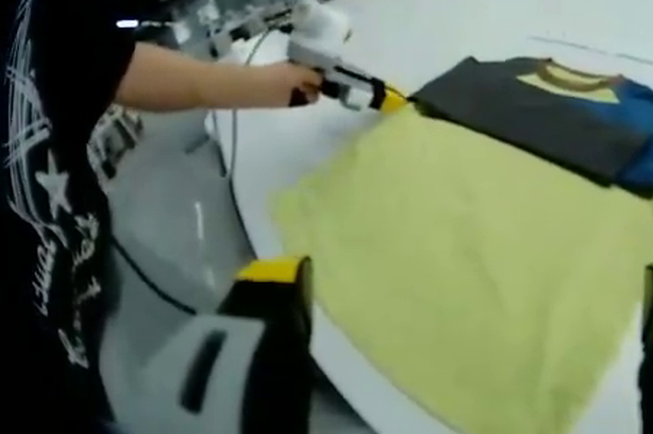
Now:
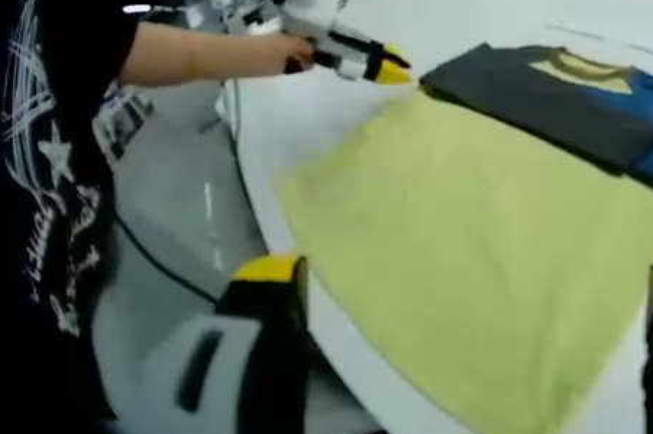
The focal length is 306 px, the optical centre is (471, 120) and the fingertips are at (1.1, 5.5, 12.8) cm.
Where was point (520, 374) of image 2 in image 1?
[515, 384]
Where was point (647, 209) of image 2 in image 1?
[637, 219]
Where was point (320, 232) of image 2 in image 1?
[315, 251]
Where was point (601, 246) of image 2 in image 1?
[592, 258]
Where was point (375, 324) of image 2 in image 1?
[371, 339]
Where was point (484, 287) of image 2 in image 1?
[477, 301]
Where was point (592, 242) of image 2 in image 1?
[583, 254]
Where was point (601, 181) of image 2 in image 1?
[590, 192]
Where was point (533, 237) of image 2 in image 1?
[524, 251]
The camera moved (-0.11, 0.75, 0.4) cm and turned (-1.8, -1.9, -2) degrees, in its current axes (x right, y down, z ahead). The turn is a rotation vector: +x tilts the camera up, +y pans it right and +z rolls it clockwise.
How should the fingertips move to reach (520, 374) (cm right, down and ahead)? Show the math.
Match in image 1: (515, 384)
Lens distortion: too large to triangulate
Depth by eye ≈ 13.6 cm
Right of the camera ≈ 3.0 cm
Down from the camera ≈ 15.4 cm
From the fingertips = (right, down, depth) − fingertips = (3.0, 15.4, 13.6) − (1.1, 5.5, 12.8) = (1.9, 9.9, 0.8) cm
If I closed now, would that point be between the fingertips? no
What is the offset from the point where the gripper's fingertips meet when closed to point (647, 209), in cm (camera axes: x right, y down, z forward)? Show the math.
Match in image 1: (637, 219)
Lens distortion: too large to triangulate
Depth by eye ≈ 20.6 cm
Right of the camera ≈ 14.0 cm
Down from the camera ≈ 7.0 cm
From the fingertips = (right, down, depth) − fingertips = (14.0, 7.0, 20.6) − (1.1, 5.5, 12.8) = (12.9, 1.5, 7.8) cm
If I closed now, would that point be between the fingertips? no
